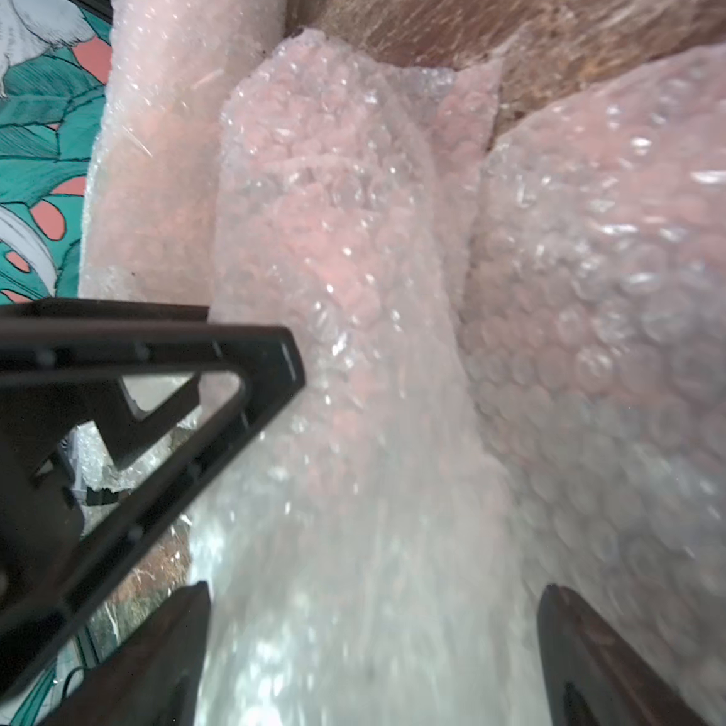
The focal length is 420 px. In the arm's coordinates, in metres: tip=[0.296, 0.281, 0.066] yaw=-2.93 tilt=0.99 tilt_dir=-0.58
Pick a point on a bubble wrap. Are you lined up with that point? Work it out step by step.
Bubble wrap: at (720, 337)
Going straight down, the gripper lands at: (501, 556)
Error right in the picture ≈ 0.059 m
Error up in the picture ≈ 0.055 m
Picture right, in the arm's axes = (cos(yaw), sin(yaw)) = (cos(-2.93), sin(-2.93)) = (-0.978, -0.210)
Picture up, in the arm's axes = (-sin(yaw), cos(yaw)) = (0.210, -0.978)
Move = error right × picture right + error up × picture up = 0.059 × (-0.978, -0.210) + 0.055 × (0.210, -0.978) = (-0.046, -0.066) m
Goal = tip + move = (0.296, 0.281) + (-0.046, -0.066) = (0.250, 0.215) m
Length of the move = √((-0.046)² + (-0.066)²) = 0.080 m
Lined up (within 0.02 m)? 0.080 ≥ 0.02, so no
